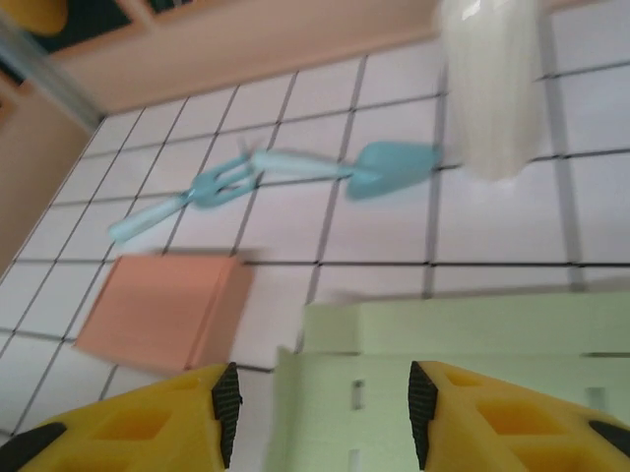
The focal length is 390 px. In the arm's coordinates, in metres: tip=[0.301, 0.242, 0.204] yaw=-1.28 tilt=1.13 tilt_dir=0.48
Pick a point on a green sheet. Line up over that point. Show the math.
Green sheet: pixel (472, 344)
Where the gripper would land: (444, 464)
Error right in the image: about 0.033 m
Error up in the image: about 0.072 m
Image right, in the arm's axes = (cos(yaw), sin(yaw)) = (cos(-1.28), sin(-1.28)) = (0.287, -0.958)
Image up, in the arm's axes = (-sin(yaw), cos(yaw)) = (0.958, 0.287)
Move = error right * image right + error up * image up = 0.033 * (0.287, -0.958) + 0.072 * (0.958, 0.287) = (0.078, -0.011) m
Target = tip + move = (0.301, 0.242) + (0.078, -0.011) = (0.379, 0.231) m
Length of the move = sqrt(0.078^2 + (-0.011)^2) = 0.079 m
Lined up to begin with (within 0.02 m)? 0.079 >= 0.02, so no
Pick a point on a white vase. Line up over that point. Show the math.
White vase: pixel (487, 88)
Where the gripper would land: (444, 464)
Error right in the image: about 0.083 m
Error up in the image: about 0.201 m
Image right, in the arm's axes = (cos(yaw), sin(yaw)) = (cos(-1.28), sin(-1.28)) = (0.287, -0.958)
Image up, in the arm's axes = (-sin(yaw), cos(yaw)) = (0.958, 0.287)
Move = error right * image right + error up * image up = 0.083 * (0.287, -0.958) + 0.201 * (0.958, 0.287) = (0.216, -0.022) m
Target = tip + move = (0.301, 0.242) + (0.216, -0.022) = (0.517, 0.220) m
Length of the move = sqrt(0.216^2 + (-0.022)^2) = 0.217 m
Lined up to begin with (within 0.02 m)? 0.217 >= 0.02, so no
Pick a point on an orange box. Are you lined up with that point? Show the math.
Orange box: pixel (168, 310)
Where the gripper would land: (444, 464)
Error right in the image: about -0.205 m
Error up in the image: about 0.125 m
Image right, in the arm's axes = (cos(yaw), sin(yaw)) = (cos(-1.28), sin(-1.28)) = (0.287, -0.958)
Image up, in the arm's axes = (-sin(yaw), cos(yaw)) = (0.958, 0.287)
Move = error right * image right + error up * image up = -0.205 * (0.287, -0.958) + 0.125 * (0.958, 0.287) = (0.061, 0.232) m
Target = tip + move = (0.301, 0.242) + (0.061, 0.232) = (0.362, 0.474) m
Length of the move = sqrt(0.061^2 + 0.232^2) = 0.240 m
Lined up (within 0.02 m)? 0.240 >= 0.02, so no
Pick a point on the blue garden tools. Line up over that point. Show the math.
Blue garden tools: pixel (294, 164)
Where the gripper would land: (444, 464)
Error right in the image: about -0.094 m
Error up in the image: about 0.276 m
Image right, in the arm's axes = (cos(yaw), sin(yaw)) = (cos(-1.28), sin(-1.28)) = (0.287, -0.958)
Image up, in the arm's axes = (-sin(yaw), cos(yaw)) = (0.958, 0.287)
Move = error right * image right + error up * image up = -0.094 * (0.287, -0.958) + 0.276 * (0.958, 0.287) = (0.237, 0.169) m
Target = tip + move = (0.301, 0.242) + (0.237, 0.169) = (0.538, 0.411) m
Length of the move = sqrt(0.237^2 + 0.169^2) = 0.291 m
Lined up to begin with (within 0.02 m)? 0.291 >= 0.02, so no
